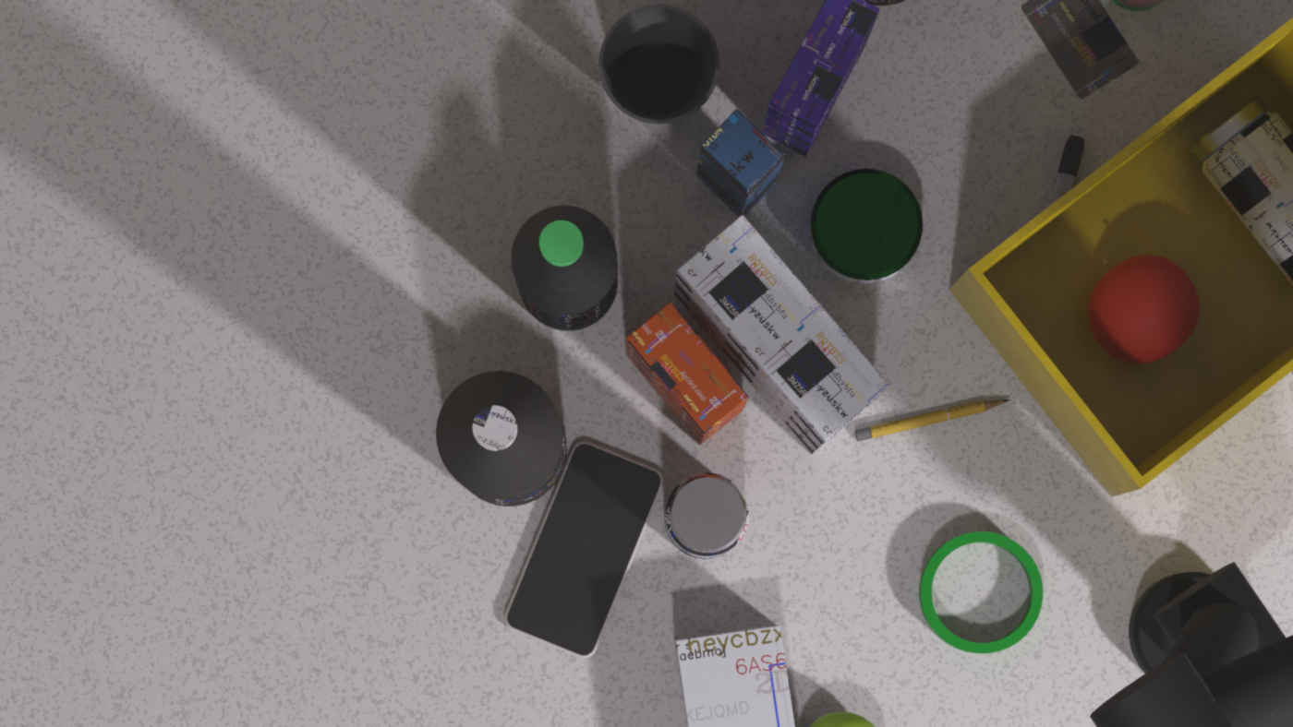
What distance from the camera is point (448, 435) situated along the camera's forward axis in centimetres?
270.2

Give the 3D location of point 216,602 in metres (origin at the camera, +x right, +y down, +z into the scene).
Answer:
(-0.325, 0.181, 2.943)

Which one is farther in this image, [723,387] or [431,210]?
[431,210]

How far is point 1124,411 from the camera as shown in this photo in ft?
9.687

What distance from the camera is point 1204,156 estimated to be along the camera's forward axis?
114.89 inches

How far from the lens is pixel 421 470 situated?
9.680ft

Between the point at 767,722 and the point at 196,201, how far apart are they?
0.589m

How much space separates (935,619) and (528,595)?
30.7cm

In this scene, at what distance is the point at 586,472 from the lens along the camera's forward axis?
9.654ft

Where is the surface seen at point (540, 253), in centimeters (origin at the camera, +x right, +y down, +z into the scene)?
(-7.4, -7.7, 271.1)

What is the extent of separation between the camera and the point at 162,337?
2.957 m

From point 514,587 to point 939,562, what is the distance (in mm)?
322

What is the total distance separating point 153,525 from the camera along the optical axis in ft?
9.668

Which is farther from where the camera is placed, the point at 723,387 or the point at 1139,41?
the point at 1139,41

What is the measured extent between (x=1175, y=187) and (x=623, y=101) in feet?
1.398

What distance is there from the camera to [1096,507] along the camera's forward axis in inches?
116.16
